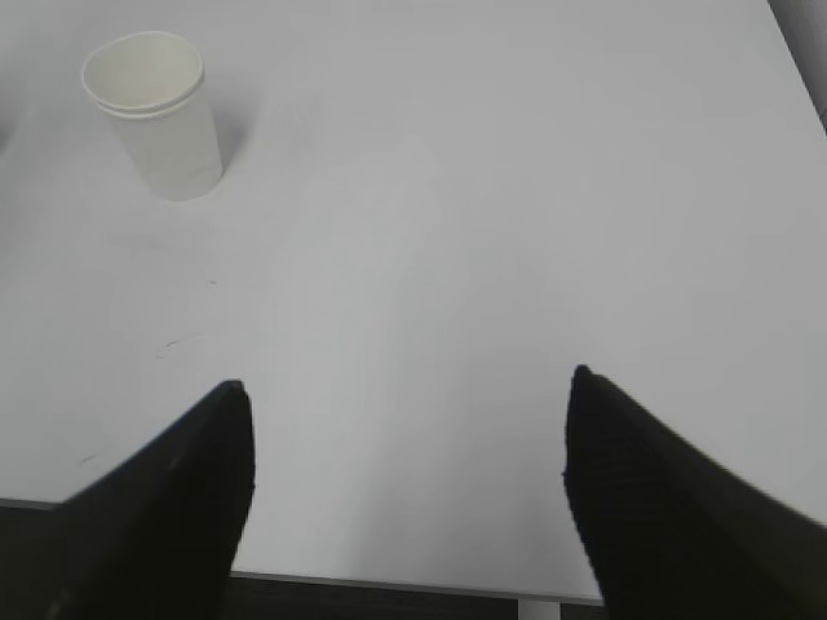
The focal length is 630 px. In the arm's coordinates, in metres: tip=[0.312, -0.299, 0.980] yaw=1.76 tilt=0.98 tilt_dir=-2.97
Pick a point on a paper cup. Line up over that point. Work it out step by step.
Paper cup: pixel (145, 76)
Spot straight below the gripper: (393, 577)
Offset right in the picture ≈ -0.161 m
Offset up in the picture ≈ 0.298 m
Picture right, in the arm's axes = (cos(yaw), sin(yaw)) = (cos(1.76), sin(1.76)) = (-0.188, 0.982)
Picture up, in the arm's axes = (-sin(yaw), cos(yaw)) = (-0.982, -0.188)
Move = offset right × picture right + offset up × picture up = -0.161 × (-0.188, 0.982) + 0.298 × (-0.982, -0.188) = (-0.262, -0.214) m
Goal = tip + move = (0.312, -0.299) + (-0.262, -0.214) = (0.050, -0.513) m
Distance to move = √((-0.262)² + (-0.214)²) = 0.338 m
Lined up before moving (within 0.02 m)? 0.338 ≥ 0.02, so no
